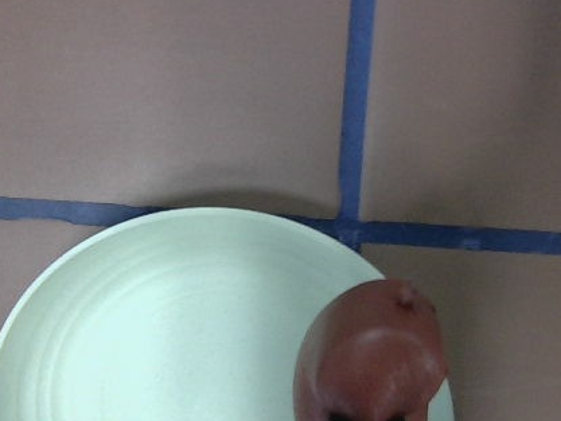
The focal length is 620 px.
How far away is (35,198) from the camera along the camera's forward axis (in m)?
0.304

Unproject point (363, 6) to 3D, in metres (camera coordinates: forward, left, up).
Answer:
(0.280, -0.037, 0.091)

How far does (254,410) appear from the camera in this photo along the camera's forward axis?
30.9 cm

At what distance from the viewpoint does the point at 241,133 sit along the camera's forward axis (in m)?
0.293

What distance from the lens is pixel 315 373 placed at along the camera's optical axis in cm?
16.2

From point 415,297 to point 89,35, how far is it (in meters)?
0.202

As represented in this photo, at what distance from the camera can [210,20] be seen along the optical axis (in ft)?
0.939

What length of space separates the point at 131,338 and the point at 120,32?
14.4 centimetres

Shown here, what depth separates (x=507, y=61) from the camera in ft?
0.916

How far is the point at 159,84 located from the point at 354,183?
0.101m

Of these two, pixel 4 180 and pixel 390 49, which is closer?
pixel 390 49

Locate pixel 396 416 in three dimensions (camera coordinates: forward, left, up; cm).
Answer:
(15.1, -2.9, -5.1)

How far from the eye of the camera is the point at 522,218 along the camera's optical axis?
0.289m

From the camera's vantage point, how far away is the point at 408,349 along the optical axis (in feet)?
0.507

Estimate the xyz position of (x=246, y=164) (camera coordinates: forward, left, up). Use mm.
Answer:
(295, 16, 21)

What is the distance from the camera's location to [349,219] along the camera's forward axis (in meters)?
0.295

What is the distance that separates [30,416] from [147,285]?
0.085 metres

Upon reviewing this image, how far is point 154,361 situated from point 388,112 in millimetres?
165

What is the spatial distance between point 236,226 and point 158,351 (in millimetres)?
77
